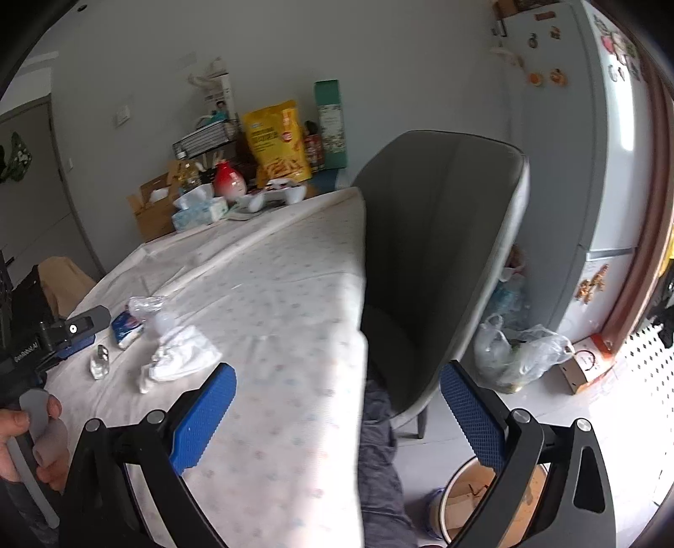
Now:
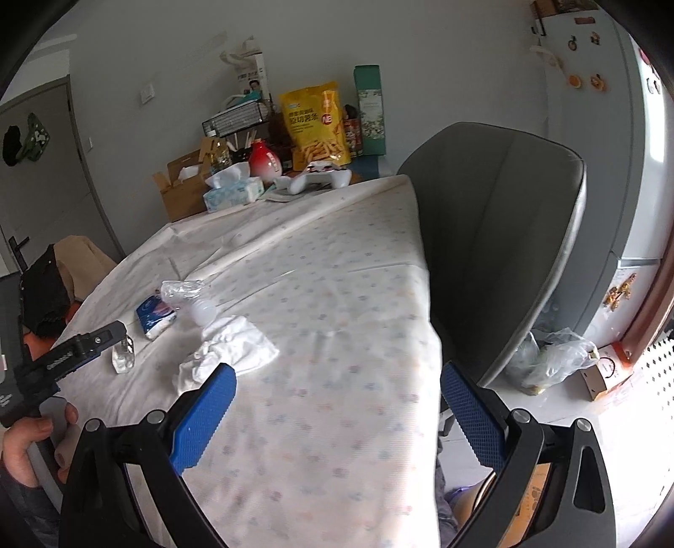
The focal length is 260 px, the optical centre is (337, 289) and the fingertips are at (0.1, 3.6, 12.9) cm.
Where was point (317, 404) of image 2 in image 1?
[246, 397]
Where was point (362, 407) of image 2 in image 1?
[282, 399]
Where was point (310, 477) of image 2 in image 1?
[236, 459]
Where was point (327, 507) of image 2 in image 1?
[248, 485]
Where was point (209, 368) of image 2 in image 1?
[163, 368]
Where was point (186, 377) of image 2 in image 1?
[146, 376]
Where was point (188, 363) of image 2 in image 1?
[148, 365]
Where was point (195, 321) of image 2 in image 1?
[157, 331]
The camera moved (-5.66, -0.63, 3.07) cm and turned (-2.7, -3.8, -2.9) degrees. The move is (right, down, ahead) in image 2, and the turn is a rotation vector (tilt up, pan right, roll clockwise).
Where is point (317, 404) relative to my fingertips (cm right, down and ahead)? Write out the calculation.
Match in image 1: (246, 397)
Lens distortion: too large to triangulate
Depth ~ 18.9 cm
Right of the camera ~ -1.5 cm
Down from the camera ~ 9.0 cm
Offset = (right, down, depth) - fingertips = (-1.5, 9.0, 18.9) - (0.1, 3.6, 12.9) = (-1.6, 5.4, 6.0) cm
Would the fingertips close on that exact spot? no
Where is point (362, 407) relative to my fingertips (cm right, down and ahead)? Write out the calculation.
Match in image 1: (282, 399)
Lens distortion: too large to triangulate
Depth ~ 18.2 cm
Right of the camera ~ 2.0 cm
Down from the camera ~ 8.9 cm
Offset = (right, down, depth) - fingertips = (2.0, 8.9, 18.2) - (0.1, 3.6, 12.9) = (1.9, 5.3, 5.3) cm
Would the fingertips close on that exact spot? no
